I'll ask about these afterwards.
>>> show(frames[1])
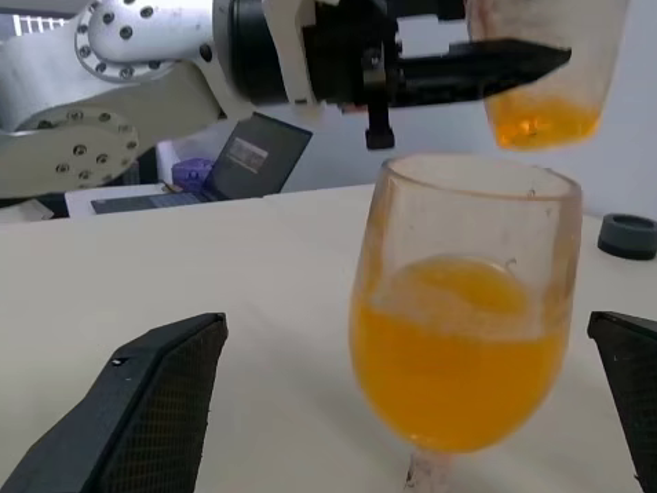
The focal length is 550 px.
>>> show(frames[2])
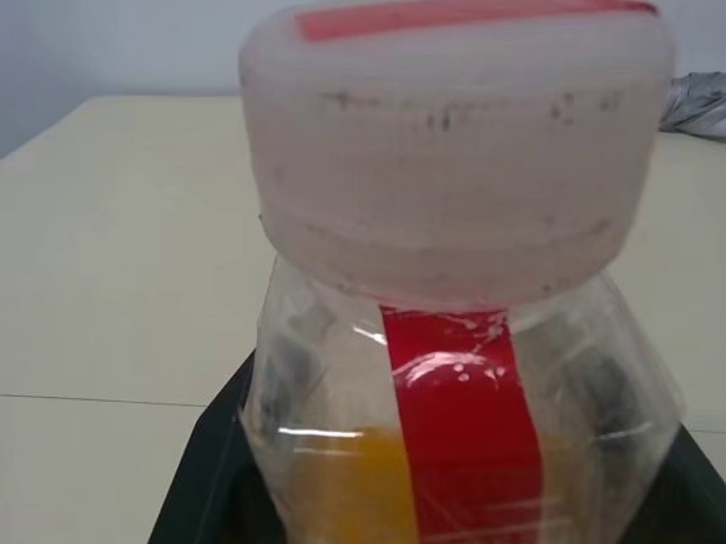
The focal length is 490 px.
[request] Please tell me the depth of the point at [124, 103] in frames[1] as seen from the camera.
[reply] About 24.3 cm.
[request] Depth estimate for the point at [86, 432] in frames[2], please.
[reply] About 20.1 cm from the camera.
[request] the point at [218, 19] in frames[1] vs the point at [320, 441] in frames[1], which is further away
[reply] Looks like the point at [320, 441] in frames[1].
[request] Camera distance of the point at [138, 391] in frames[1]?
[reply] I'd say 6.9 cm.
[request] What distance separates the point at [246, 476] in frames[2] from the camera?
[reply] The camera is 6.2 cm from the point at [246, 476] in frames[2].
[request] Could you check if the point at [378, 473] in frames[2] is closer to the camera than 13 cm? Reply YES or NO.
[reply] YES
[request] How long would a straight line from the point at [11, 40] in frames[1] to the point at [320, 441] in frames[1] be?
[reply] ~24.5 cm
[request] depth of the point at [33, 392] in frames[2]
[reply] Approximately 21.9 cm.
